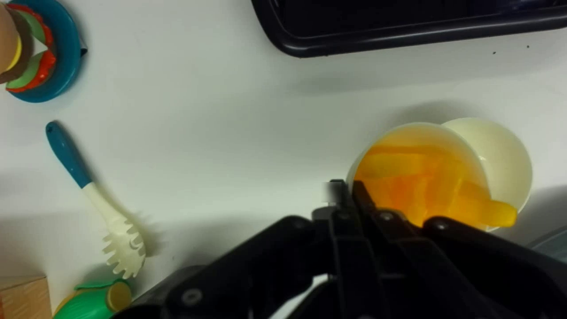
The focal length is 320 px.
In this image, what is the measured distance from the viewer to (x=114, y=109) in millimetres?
304

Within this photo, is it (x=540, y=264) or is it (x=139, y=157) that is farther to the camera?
(x=139, y=157)

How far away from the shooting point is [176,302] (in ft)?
0.275

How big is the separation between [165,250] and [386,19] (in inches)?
11.08

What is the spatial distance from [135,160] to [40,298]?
0.167 metres

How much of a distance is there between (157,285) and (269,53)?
23.7 cm

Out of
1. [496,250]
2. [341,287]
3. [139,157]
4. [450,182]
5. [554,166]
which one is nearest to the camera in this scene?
[341,287]

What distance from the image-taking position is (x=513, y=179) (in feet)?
0.694

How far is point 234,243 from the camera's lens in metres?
0.296

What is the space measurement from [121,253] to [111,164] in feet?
0.275

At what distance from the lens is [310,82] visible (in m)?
0.275

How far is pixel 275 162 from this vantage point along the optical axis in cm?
28.5

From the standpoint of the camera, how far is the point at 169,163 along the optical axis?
0.984 ft

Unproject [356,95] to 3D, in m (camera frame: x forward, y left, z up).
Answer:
(0.270, -0.060, 0.053)

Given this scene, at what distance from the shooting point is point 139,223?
309 mm

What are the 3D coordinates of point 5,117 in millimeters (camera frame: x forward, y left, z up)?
(324, 278, 42)

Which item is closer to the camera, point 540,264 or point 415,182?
point 540,264

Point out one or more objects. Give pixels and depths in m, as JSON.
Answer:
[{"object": "receiving bowl", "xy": [509, 164], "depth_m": 0.212}, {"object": "filled bowl", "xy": [436, 138], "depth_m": 0.172}, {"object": "pasta server", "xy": [101, 202], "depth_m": 0.304}, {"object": "white table", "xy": [199, 133], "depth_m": 0.293}]
